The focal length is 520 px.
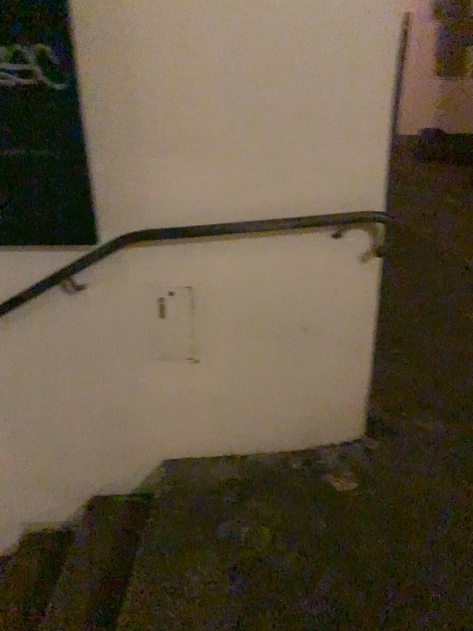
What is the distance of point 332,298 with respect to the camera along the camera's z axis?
67.9 inches

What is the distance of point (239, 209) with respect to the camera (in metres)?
1.59

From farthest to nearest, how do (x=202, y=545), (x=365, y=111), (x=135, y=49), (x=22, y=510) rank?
1. (x=22, y=510)
2. (x=202, y=545)
3. (x=365, y=111)
4. (x=135, y=49)

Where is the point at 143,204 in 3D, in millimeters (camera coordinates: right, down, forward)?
(-281, -333, 1571)

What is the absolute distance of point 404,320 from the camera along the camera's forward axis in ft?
9.27

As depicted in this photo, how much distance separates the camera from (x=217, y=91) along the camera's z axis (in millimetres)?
1427

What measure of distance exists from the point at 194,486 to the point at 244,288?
28.0 inches

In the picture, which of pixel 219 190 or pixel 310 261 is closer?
pixel 219 190

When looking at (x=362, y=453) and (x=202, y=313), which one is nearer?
(x=202, y=313)

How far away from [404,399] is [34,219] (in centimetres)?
156

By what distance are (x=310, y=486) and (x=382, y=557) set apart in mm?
339

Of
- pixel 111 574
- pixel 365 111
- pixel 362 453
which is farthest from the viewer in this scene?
pixel 362 453

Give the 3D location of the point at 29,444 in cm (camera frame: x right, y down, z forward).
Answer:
(-76, 47, 193)

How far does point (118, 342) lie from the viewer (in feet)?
5.77

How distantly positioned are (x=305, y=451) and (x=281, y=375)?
1.08 ft

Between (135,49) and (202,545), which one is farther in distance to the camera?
(202,545)

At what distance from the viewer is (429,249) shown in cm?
387

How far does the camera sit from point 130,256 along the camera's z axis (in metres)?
1.63

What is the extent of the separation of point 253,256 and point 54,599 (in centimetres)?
126

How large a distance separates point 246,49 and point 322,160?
37cm

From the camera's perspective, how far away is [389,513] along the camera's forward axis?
1.65m

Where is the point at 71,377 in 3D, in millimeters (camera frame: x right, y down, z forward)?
(-570, 214, 1811)

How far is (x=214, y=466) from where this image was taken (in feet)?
6.24
